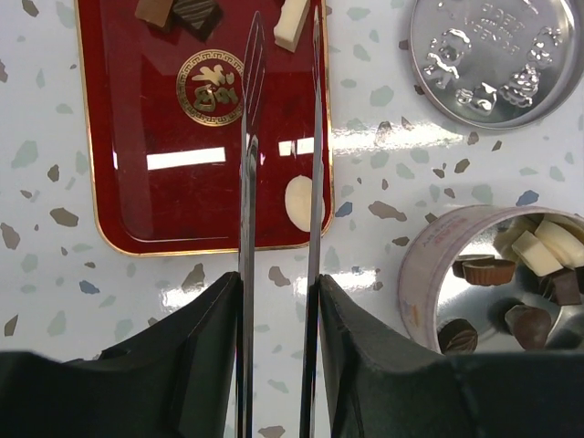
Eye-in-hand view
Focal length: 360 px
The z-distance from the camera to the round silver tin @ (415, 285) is 25 centimetres.
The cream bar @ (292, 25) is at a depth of 24 centimetres.
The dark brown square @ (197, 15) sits 24 centimetres from the camera.
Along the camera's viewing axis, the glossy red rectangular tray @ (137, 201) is 26 centimetres out.
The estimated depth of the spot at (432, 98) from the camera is 26 centimetres.
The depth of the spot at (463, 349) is 26 centimetres.
